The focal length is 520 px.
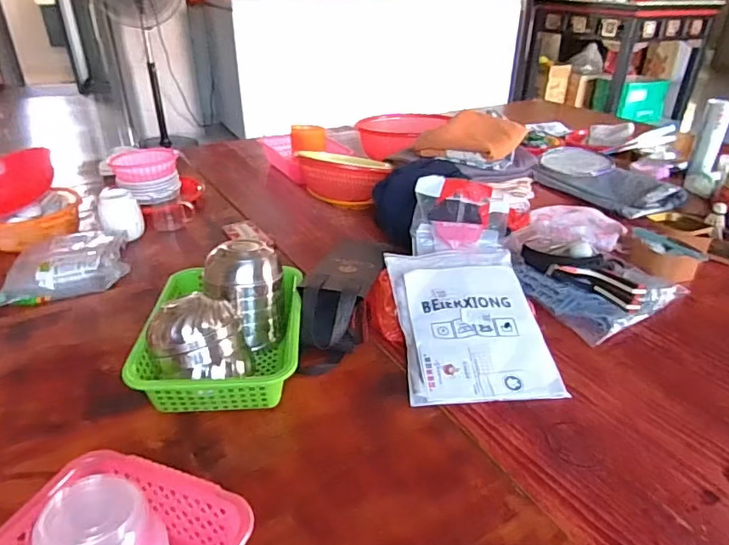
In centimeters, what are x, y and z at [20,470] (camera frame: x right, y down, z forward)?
(-41.5, 24.0, 62.3)

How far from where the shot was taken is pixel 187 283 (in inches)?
33.32

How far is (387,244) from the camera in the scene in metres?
1.134

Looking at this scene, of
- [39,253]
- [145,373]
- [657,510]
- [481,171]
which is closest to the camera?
[657,510]

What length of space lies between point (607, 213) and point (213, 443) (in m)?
1.019

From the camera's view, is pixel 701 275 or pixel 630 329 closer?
pixel 630 329

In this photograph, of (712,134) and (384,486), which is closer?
(384,486)

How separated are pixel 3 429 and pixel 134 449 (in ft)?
0.602

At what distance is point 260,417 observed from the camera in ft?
2.276

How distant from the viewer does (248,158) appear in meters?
1.671

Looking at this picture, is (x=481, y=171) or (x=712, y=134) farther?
(x=712, y=134)

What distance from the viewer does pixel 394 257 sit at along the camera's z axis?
943 mm

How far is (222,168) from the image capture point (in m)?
1.648

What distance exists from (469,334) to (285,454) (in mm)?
329

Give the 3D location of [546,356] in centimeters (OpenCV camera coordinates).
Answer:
(27.3, 12.6, 77.2)

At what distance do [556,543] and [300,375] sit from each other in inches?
15.49

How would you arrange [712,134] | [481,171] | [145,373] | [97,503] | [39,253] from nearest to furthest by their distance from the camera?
[97,503] → [145,373] → [39,253] → [481,171] → [712,134]

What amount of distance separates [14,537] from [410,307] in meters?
0.573

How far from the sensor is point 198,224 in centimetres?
122.5

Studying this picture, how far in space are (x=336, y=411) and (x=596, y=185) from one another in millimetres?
1075

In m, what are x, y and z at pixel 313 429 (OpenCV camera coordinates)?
(-0.066, 0.205, 0.671)

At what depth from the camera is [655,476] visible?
2.053 feet

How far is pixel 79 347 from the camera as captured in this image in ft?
2.699
